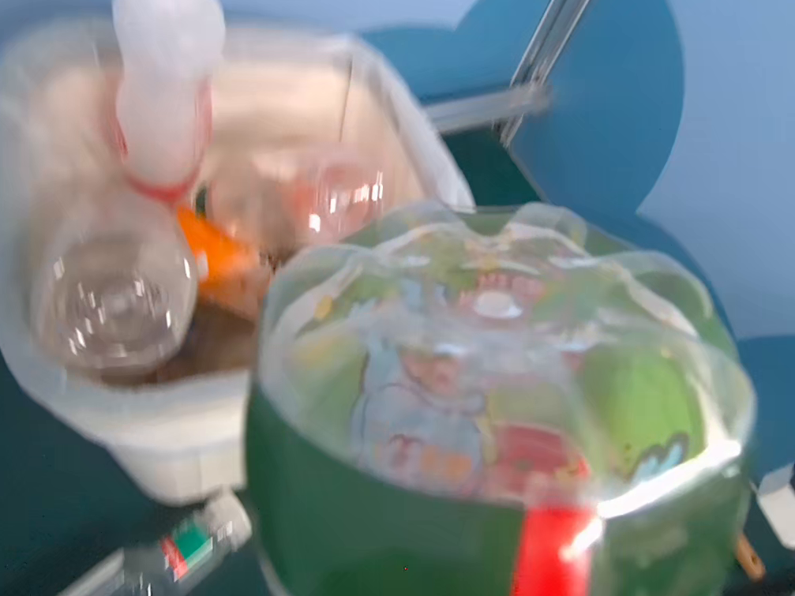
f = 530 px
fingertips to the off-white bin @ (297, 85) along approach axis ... 330 mm
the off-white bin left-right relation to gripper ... Left
